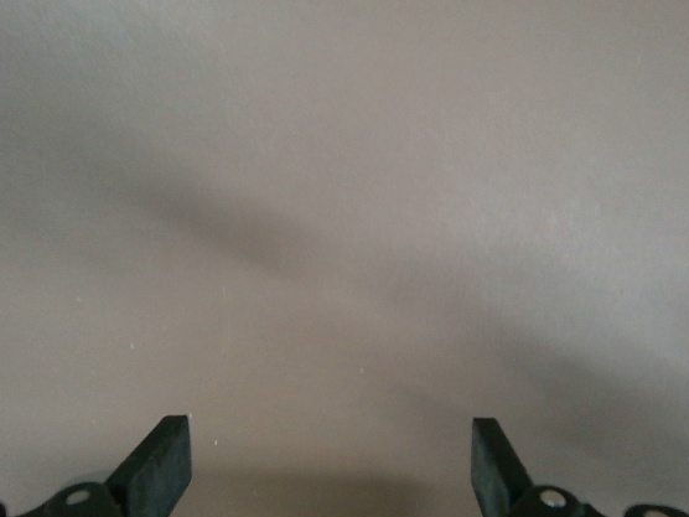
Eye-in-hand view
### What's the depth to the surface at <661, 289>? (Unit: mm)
311

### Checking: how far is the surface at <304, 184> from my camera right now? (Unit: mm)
285

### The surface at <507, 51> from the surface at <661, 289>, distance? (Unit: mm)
187

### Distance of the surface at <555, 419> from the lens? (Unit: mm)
331

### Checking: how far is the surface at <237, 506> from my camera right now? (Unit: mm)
335

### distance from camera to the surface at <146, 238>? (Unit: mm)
288

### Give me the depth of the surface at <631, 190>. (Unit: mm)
295

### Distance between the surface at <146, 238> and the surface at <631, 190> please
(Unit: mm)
299

